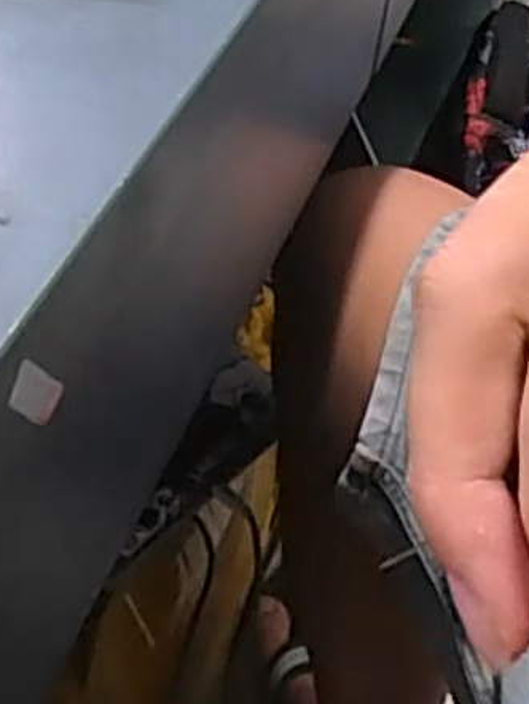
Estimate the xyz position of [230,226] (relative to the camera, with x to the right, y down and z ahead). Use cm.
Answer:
(-1.7, -6.3, 53.0)

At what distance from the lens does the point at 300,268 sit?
0.59 metres

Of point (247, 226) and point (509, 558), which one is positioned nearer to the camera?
point (509, 558)

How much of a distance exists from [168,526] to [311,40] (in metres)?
0.28

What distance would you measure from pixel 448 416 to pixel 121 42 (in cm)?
10.7

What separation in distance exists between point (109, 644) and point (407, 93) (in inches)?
20.81

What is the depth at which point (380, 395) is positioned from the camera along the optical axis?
1.573ft

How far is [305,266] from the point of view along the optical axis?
0.58 meters

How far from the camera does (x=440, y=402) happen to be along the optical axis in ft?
0.56

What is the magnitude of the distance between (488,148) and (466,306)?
2.232 feet

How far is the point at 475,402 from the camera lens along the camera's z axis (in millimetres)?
169

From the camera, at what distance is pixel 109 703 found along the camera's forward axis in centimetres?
58.4

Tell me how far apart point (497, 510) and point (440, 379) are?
2.1 centimetres

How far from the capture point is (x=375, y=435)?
47.8cm

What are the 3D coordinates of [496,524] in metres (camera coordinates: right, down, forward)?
(0.035, 0.026, 0.166)

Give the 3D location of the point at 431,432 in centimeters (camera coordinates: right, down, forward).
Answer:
(2.6, 1.2, 17.0)

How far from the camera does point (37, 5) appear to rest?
223mm

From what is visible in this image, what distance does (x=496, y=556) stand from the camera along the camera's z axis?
0.547 ft
